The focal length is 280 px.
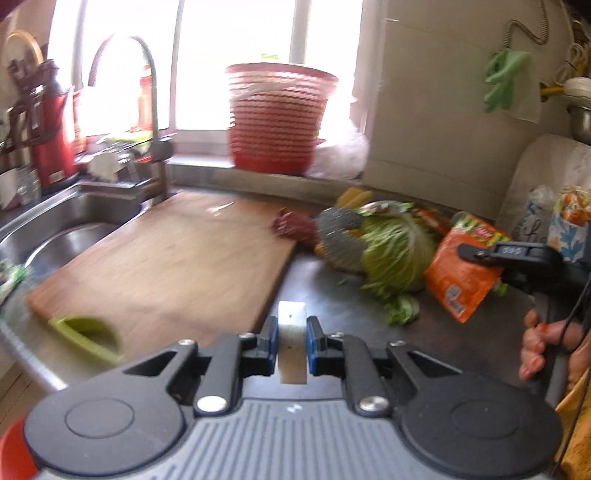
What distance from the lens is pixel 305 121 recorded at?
0.459 metres

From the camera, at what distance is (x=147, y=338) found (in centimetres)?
20.2

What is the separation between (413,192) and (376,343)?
368mm

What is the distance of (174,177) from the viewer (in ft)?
1.950

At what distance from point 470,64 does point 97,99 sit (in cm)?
113.9

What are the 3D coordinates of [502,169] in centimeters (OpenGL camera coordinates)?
(42.0, 17.8, -41.8)

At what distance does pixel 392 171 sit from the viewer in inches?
19.52

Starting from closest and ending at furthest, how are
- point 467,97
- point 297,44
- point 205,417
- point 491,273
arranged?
1. point 205,417
2. point 491,273
3. point 467,97
4. point 297,44

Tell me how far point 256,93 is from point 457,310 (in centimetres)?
44.8

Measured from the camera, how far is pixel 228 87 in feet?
1.424

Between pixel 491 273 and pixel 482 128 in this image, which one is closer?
pixel 491 273

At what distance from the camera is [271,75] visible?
38.7 cm

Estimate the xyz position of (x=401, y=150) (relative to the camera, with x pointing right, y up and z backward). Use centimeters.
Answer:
(20.3, 20.5, -47.0)

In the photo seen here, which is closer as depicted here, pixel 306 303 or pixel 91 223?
pixel 306 303

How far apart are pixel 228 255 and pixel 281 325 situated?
0.712 feet

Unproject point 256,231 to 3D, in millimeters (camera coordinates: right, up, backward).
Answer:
(-54, 37, -389)

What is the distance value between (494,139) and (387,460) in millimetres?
579

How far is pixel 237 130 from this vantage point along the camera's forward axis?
47.7cm

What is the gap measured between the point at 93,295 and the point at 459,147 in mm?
618

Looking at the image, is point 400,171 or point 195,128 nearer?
point 400,171

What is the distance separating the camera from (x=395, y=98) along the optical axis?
0.421 meters

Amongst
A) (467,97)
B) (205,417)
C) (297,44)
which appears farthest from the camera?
(297,44)

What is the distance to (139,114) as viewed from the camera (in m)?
0.564
